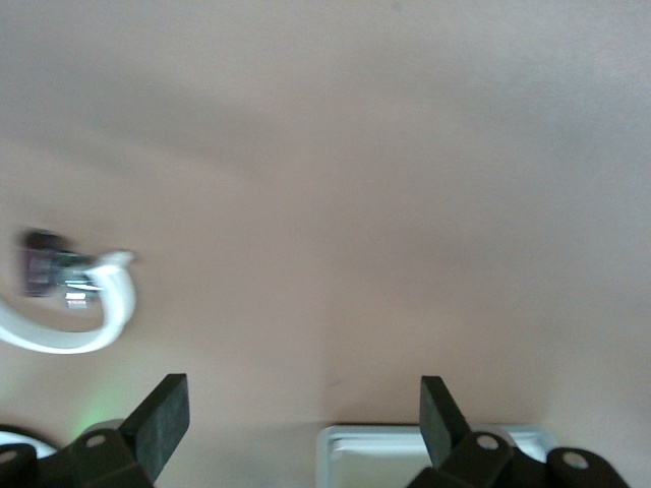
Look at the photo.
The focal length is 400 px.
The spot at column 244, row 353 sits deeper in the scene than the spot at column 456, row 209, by 10.3 centimeters.
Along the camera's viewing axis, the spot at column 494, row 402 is 47.8 centimeters out.
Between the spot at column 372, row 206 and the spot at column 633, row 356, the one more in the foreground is the spot at column 372, row 206.
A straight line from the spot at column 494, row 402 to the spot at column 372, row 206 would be 31.2 centimeters long.
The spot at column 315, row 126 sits 29.8 centimeters from the camera.
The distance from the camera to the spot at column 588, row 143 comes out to 30.1 centimeters.
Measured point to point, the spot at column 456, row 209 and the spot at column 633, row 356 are 28.7 centimeters apart.
